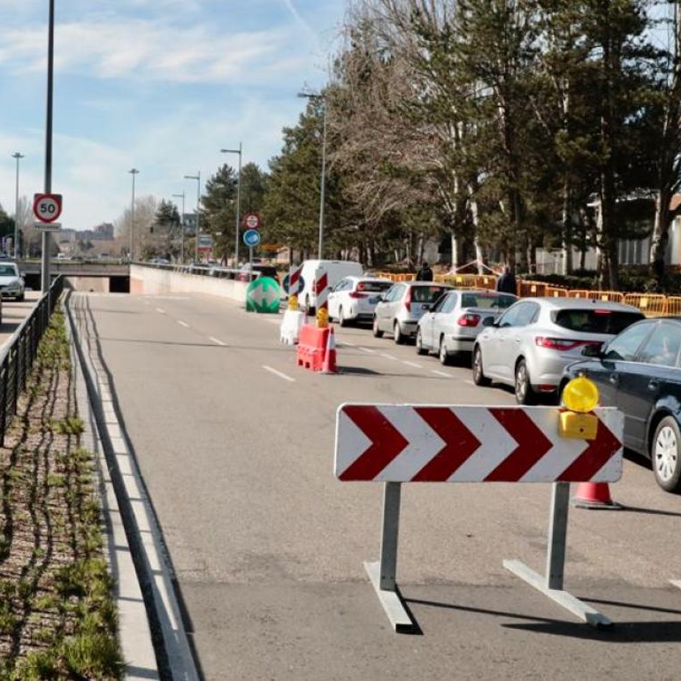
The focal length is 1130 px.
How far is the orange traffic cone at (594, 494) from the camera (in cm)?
889.8
